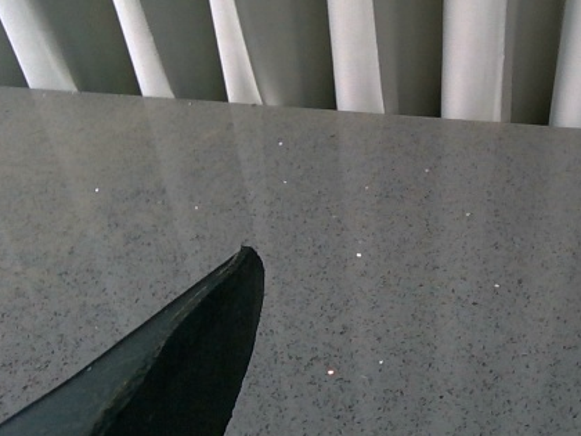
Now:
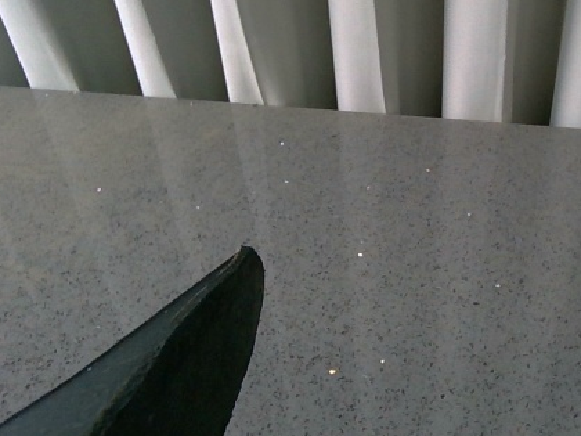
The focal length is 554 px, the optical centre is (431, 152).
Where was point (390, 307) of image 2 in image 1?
[389, 308]
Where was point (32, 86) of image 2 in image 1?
[31, 86]
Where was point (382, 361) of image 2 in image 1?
[381, 362]
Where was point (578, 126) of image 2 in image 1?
[577, 126]
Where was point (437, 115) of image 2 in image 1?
[436, 115]
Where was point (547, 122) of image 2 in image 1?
[546, 122]
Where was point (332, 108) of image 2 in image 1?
[331, 108]
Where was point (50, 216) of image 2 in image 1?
[48, 217]
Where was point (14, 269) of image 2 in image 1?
[12, 269]
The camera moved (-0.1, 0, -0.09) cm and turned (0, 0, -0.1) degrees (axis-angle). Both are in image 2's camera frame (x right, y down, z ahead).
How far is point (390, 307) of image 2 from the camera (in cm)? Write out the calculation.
In image 1: (389, 308)
Lens distortion: small
Corrected for the turn = (389, 308) rotated by (0, 0, 0.1) degrees = (389, 308)
Disparity in x = 389 - 390 = -1 px, too small to triangulate
Depth by eye ≈ 41.0 cm
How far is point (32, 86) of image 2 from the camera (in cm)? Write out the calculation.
In image 1: (31, 86)
Lens distortion: small
Corrected for the turn = (31, 86) rotated by (0, 0, 0.1) degrees = (31, 85)
Disparity in x = 31 - 32 = -1 px, too small to triangulate
Depth by eye ≈ 71.4 cm
